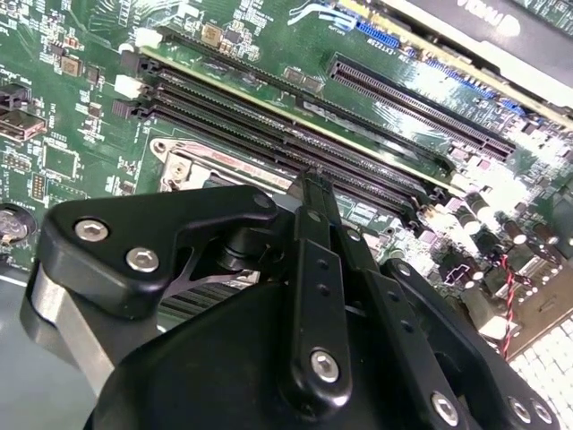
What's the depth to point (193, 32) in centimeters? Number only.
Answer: 14.3
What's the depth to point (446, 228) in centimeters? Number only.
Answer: 19.0
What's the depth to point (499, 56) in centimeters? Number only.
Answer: 8.1
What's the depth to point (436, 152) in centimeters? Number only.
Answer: 16.7
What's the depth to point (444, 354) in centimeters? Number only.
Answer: 9.8
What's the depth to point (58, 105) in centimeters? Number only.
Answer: 16.2
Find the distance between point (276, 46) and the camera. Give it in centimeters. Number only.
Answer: 14.5
